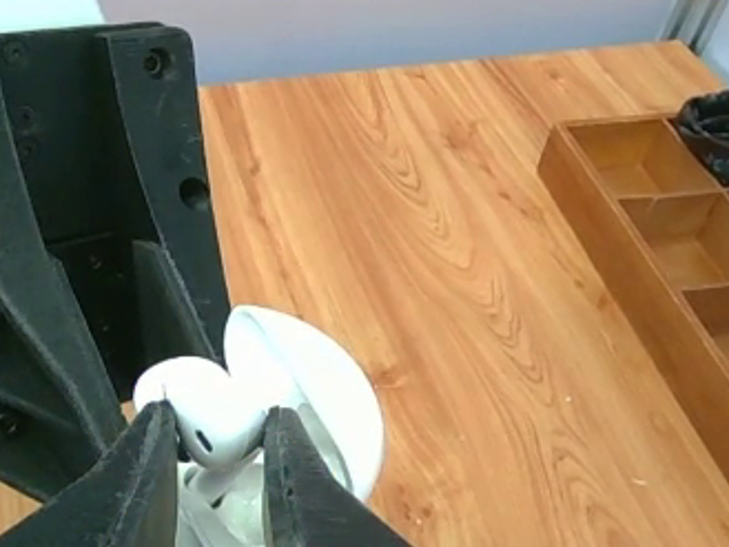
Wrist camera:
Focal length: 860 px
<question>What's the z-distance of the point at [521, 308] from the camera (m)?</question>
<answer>0.595 m or so.</answer>
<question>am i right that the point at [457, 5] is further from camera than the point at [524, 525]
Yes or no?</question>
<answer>yes</answer>
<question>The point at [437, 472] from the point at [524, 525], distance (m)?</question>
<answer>Estimated: 0.054 m.</answer>
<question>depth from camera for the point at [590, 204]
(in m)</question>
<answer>It's 0.634 m away.</answer>
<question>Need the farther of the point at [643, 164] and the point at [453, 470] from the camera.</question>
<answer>The more distant is the point at [643, 164].</answer>
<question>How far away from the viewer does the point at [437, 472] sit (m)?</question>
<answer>It's roughly 0.495 m from the lens.</answer>
